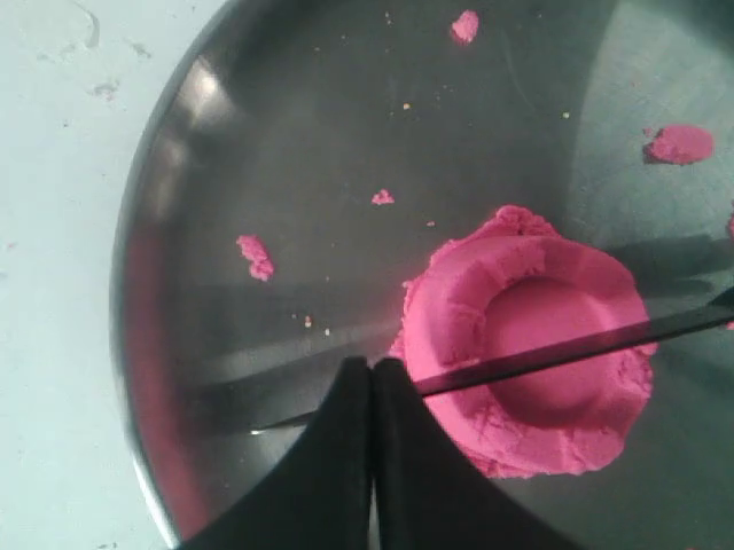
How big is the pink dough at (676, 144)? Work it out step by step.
Actual span: about 2.3 cm
Opposite edges: (648, 144), (713, 144)
Apparent span = 713 - 648 = 65 px
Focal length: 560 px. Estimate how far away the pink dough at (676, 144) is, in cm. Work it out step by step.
Depth = focal length * actual span / apparent span = 560 * 2.3 / 65 = 19.8 cm
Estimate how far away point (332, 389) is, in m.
0.10
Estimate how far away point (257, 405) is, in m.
0.16
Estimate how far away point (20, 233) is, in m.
0.16
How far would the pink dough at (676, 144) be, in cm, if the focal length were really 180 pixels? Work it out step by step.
Depth = focal length * actual span / apparent span = 180 * 2.3 / 65 = 6.4 cm
